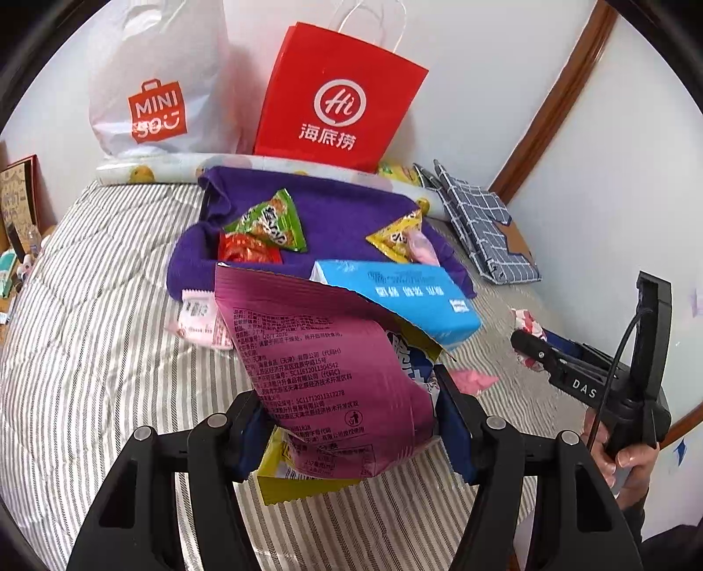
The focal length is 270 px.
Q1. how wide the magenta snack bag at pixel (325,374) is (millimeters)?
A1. 49 mm

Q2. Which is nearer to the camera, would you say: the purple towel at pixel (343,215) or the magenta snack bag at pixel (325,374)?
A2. the magenta snack bag

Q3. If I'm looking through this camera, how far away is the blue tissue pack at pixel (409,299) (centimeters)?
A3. 22.8 cm

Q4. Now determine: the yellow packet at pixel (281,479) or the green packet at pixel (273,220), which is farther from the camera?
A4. the green packet

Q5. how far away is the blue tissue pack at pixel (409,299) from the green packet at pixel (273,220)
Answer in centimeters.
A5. 15.8 cm

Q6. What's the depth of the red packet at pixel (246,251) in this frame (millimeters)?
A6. 235 mm

